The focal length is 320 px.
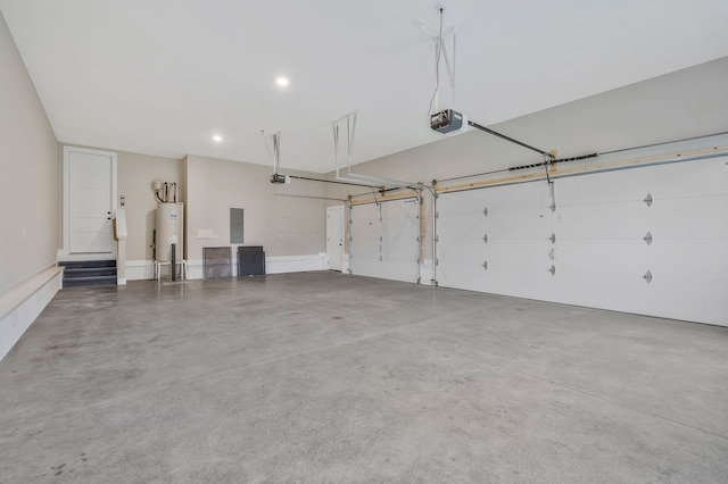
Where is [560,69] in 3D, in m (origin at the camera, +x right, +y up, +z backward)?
(2.67, 2.34, -4.36)

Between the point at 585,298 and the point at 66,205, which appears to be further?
the point at 66,205

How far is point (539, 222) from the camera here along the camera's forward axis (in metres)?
5.83

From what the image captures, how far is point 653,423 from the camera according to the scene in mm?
1994

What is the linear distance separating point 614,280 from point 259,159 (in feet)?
28.3

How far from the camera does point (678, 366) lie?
288 centimetres

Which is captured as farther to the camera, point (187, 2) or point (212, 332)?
point (212, 332)

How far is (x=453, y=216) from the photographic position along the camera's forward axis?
286 inches

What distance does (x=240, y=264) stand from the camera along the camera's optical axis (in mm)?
9398

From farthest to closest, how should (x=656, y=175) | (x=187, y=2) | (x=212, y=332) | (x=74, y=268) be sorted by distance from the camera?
(x=74, y=268), (x=656, y=175), (x=212, y=332), (x=187, y=2)

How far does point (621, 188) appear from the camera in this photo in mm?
4910

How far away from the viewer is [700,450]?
1.74m

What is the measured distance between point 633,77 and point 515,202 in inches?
95.8

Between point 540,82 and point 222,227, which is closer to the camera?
point 540,82

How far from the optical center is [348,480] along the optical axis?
4.91ft

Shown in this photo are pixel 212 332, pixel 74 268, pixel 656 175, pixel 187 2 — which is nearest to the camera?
pixel 187 2

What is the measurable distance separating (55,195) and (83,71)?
13.4 feet

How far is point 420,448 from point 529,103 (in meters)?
5.69

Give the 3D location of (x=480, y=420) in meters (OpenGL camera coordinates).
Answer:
(0.73, -1.12, -2.00)

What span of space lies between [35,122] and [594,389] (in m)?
7.96

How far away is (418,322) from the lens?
170 inches

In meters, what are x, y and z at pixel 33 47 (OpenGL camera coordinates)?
(-3.97, 2.34, -3.85)

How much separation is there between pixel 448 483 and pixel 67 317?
17.8ft
